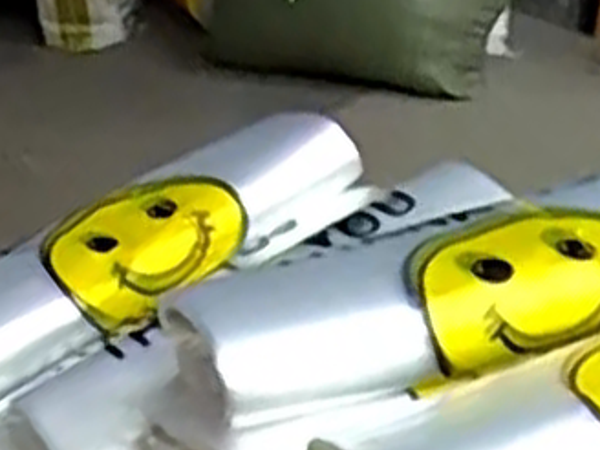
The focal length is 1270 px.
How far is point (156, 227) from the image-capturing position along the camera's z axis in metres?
0.720

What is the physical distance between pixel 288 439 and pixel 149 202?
25.3 centimetres

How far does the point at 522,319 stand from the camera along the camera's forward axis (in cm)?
54.8

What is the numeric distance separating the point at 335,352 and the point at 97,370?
140 millimetres

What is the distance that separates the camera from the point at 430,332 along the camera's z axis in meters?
0.543

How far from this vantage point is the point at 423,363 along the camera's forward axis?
541mm

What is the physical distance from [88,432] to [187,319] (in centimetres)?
8.2

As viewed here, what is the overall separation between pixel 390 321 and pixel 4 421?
0.207 meters

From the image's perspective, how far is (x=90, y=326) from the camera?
0.684 m

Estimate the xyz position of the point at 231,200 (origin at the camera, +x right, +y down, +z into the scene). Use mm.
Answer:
(-40, -14, 742)

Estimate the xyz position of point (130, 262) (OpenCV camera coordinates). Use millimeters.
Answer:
(-94, 21, 704)

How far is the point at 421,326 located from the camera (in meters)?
0.546

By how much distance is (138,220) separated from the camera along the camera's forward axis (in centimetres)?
72.4

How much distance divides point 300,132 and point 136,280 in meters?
0.153

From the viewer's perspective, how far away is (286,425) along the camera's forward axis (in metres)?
0.521

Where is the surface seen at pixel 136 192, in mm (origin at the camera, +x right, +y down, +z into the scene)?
(-95, -18, 736)

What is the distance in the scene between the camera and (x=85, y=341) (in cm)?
68.2
